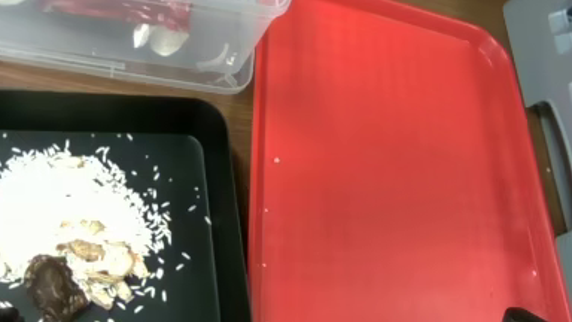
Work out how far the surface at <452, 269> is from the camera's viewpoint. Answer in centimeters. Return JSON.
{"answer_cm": 42}
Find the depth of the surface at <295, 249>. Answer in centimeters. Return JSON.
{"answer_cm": 38}
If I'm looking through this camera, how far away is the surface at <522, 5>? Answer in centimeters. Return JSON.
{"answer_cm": 58}
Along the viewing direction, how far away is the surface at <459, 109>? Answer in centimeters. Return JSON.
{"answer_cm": 51}
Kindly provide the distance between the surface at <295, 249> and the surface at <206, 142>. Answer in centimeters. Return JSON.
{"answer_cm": 11}
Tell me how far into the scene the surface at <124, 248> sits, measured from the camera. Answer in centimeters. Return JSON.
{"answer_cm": 32}
